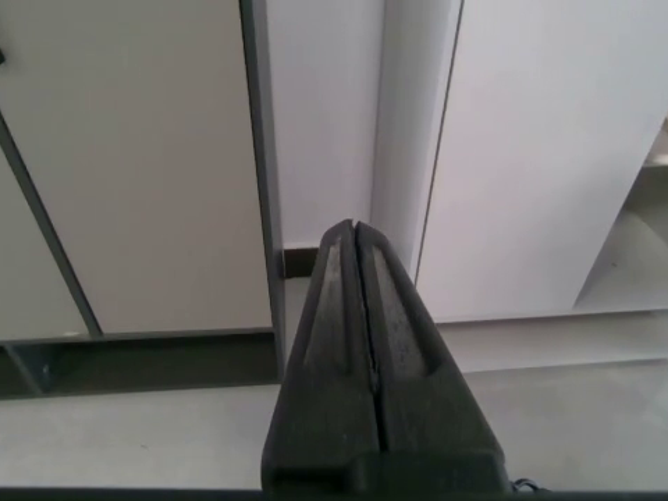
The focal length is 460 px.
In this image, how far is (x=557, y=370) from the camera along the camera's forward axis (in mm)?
770

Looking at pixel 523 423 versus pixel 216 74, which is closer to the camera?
pixel 216 74

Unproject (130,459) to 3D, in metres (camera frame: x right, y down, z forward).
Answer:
(-0.287, 0.294, 0.619)

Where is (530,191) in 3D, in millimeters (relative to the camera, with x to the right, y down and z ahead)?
(230, -70, 541)

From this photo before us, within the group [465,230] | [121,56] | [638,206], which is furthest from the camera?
[638,206]

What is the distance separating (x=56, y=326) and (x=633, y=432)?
84.2cm

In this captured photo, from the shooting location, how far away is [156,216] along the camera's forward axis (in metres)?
0.500

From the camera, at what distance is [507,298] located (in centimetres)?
65.6

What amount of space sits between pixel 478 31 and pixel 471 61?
1.07 inches

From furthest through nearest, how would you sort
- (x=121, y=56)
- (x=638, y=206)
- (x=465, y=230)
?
(x=638, y=206)
(x=465, y=230)
(x=121, y=56)

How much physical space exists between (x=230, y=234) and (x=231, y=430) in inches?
12.33

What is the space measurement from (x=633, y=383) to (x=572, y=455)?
0.198 meters

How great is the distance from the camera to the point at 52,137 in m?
0.435

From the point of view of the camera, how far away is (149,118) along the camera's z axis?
17.10 inches

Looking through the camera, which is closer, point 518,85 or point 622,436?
point 518,85

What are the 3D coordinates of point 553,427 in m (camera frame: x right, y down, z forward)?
(0.328, 0.267, 0.688)

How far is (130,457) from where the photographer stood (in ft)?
2.040

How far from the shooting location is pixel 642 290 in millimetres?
701

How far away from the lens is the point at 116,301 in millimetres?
569

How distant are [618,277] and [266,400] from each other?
1.905 ft

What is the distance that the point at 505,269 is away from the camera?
619 millimetres

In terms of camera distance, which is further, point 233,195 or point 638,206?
point 638,206

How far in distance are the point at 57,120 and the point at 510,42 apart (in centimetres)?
43.8
